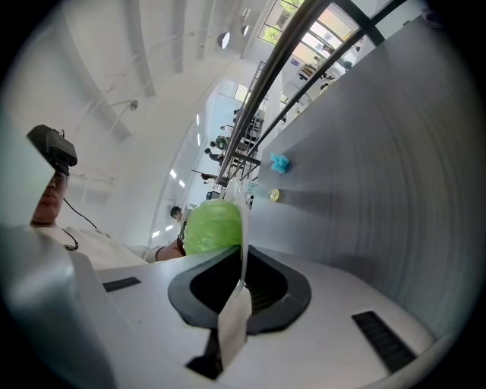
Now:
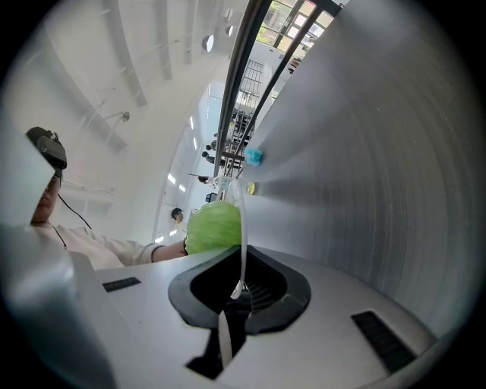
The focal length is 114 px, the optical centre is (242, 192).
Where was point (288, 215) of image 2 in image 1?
[322, 224]
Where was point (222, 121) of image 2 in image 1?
[242, 122]
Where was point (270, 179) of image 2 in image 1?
[300, 188]
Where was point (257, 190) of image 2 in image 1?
[282, 198]
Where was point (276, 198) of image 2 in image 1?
[307, 207]
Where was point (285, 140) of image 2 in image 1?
[318, 155]
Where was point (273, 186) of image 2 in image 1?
[304, 195]
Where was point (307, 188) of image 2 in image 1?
[343, 203]
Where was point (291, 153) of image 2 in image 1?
[326, 168]
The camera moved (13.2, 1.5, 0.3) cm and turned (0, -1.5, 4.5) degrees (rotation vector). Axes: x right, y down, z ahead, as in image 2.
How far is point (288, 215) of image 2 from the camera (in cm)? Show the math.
Same point in image 1: (322, 224)
Lens distortion: too large to triangulate
Depth by eye ≈ 28.3 cm
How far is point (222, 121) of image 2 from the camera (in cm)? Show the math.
Same point in image 1: (242, 122)
Lens distortion: too large to triangulate
Depth by eye ≈ 82.3 cm
